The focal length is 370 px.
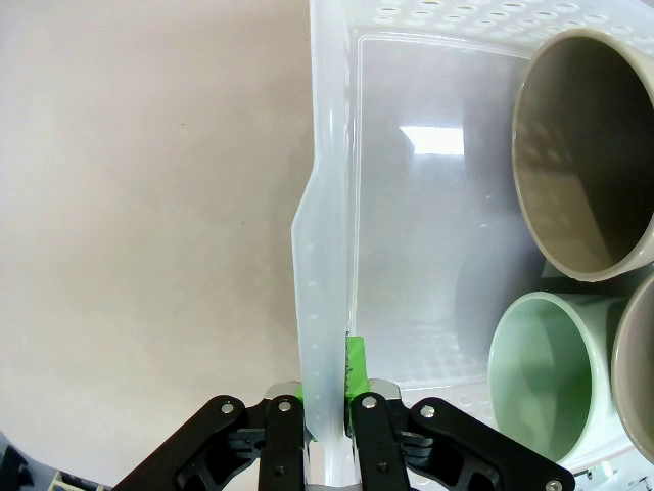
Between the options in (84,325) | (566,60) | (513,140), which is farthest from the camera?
(84,325)

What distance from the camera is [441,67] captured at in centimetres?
16.5

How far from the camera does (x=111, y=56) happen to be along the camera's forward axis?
0.434 feet

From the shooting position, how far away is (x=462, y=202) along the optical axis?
18.9 centimetres

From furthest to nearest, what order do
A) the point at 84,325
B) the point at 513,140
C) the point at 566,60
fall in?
1. the point at 84,325
2. the point at 513,140
3. the point at 566,60

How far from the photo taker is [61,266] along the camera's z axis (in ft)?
0.59

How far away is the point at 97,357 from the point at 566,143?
1.017 ft

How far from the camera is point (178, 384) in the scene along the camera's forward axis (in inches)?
8.59

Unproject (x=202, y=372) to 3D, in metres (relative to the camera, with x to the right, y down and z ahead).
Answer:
(-0.077, 0.076, 0.213)

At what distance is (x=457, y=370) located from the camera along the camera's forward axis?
22.5cm

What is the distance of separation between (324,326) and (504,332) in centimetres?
13.4

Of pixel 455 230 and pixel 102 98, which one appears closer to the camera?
pixel 102 98

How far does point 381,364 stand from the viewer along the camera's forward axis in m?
0.22

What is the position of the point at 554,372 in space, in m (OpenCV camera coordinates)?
(0.132, 0.071, 0.178)

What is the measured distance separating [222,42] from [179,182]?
66mm

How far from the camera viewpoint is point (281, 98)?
14.4 cm

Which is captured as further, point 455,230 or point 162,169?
point 455,230

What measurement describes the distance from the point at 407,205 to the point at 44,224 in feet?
0.67

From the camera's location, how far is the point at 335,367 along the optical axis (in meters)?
0.12

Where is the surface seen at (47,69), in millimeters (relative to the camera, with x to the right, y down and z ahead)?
(-140, -91, 131)

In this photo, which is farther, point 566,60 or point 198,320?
point 198,320

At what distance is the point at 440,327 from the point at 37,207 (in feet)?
0.82

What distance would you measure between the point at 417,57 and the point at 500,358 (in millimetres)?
172
